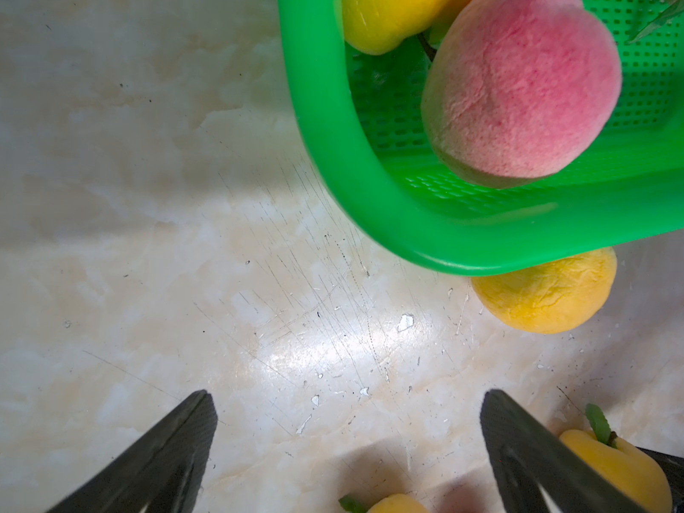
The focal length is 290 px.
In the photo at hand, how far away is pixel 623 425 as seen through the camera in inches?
12.16

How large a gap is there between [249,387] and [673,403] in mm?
466

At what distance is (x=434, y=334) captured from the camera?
0.216 m

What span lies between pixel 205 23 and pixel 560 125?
0.160 meters

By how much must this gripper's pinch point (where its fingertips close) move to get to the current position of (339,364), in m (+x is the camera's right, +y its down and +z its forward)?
(-0.002, 0.021, 0.102)

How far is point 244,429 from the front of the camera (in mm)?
189

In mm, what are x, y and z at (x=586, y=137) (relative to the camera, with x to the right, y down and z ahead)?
(89, -41, 103)

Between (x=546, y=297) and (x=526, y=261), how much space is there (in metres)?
0.077

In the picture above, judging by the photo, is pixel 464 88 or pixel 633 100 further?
pixel 633 100

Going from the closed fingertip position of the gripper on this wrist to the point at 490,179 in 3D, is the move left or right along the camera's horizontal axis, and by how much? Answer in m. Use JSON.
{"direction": "right", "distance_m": 0.060}

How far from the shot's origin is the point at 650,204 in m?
0.116

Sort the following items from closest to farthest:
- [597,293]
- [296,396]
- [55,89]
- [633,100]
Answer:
[55,89] < [597,293] < [296,396] < [633,100]

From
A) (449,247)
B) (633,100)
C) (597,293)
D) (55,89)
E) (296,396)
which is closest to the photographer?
(449,247)

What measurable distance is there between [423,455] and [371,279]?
0.153 meters

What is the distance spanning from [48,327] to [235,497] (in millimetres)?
151

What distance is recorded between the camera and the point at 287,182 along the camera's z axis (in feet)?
0.536

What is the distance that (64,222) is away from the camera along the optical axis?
13.9 centimetres

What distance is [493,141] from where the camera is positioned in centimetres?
10.2

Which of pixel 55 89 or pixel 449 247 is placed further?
pixel 55 89

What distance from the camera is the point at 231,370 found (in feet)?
0.584

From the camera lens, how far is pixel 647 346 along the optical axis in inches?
11.56

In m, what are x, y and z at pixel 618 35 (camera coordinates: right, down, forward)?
(0.199, -0.149, 0.200)

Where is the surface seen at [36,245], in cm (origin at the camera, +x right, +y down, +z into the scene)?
(-14.6, -0.5, 13.8)

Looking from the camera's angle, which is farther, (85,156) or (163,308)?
(163,308)

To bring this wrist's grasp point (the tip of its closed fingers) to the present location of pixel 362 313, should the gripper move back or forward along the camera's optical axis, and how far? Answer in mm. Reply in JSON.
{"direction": "forward", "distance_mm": 98}

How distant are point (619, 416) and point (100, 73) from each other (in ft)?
1.635

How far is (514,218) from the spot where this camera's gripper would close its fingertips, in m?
0.086
